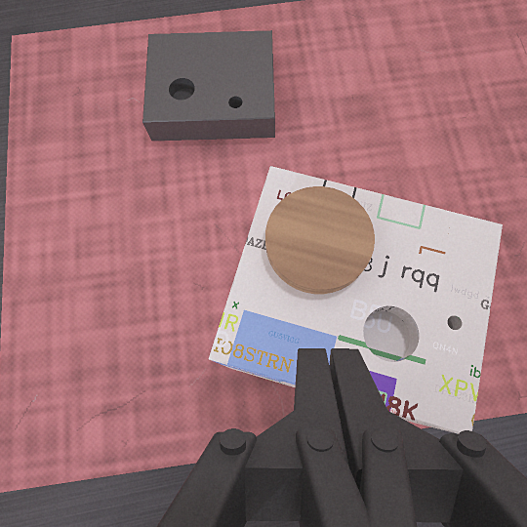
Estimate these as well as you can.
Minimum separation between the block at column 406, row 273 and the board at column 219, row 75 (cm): 5.7
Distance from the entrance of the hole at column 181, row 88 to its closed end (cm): 0.8
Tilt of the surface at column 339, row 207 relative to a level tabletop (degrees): 0
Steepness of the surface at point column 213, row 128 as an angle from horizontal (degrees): 90
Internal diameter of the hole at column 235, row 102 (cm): 0.7
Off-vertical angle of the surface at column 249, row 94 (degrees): 90
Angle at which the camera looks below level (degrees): 74
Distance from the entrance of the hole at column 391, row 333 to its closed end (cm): 1.0
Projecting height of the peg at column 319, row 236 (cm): 0.7
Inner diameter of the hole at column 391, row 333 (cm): 1.8
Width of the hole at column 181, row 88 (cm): 1.4
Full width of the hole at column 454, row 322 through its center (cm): 0.5
